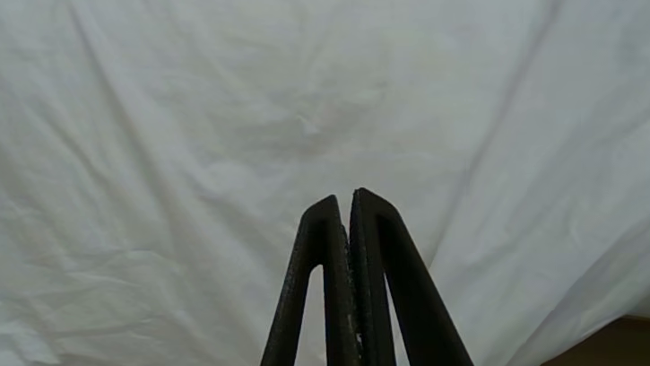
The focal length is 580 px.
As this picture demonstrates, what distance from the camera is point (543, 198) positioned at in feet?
1.408

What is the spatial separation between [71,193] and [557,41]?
1.324 feet

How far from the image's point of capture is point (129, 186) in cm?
48.0

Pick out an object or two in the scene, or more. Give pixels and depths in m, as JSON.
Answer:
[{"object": "duvet", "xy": [168, 132], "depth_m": 0.474}]

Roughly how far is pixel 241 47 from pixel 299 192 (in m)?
0.126

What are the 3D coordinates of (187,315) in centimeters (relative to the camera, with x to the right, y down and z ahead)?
(-12.2, 11.7, 50.1)

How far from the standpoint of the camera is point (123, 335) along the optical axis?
20.12 inches

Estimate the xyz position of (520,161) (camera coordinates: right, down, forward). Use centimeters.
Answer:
(14.3, -1.5, 43.9)

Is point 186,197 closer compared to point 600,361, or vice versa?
point 186,197

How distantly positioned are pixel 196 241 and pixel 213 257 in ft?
0.065

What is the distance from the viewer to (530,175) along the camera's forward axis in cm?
43.5

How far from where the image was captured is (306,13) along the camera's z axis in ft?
1.583

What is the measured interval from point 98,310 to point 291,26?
0.980ft

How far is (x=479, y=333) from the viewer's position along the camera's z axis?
43.8cm

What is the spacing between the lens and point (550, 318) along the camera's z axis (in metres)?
0.421

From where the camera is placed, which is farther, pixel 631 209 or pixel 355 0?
pixel 355 0

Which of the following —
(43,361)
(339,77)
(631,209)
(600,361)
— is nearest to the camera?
(631,209)

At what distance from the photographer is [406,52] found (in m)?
0.470
